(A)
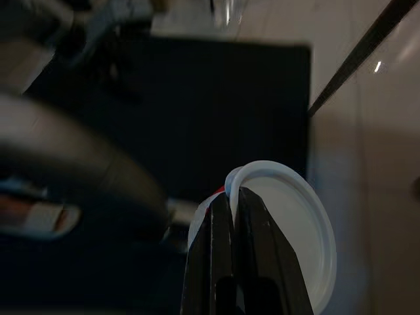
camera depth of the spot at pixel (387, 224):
0.835 m
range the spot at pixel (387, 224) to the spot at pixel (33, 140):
0.957 m
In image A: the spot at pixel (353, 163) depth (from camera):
0.890 m
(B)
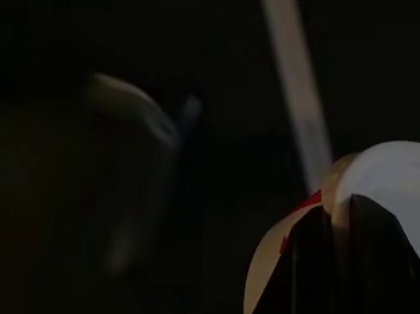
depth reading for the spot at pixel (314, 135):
0.535 m
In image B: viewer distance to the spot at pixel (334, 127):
0.535 m
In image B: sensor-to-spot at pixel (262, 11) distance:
0.525 m
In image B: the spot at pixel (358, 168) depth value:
0.113 m
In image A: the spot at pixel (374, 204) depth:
0.848 m
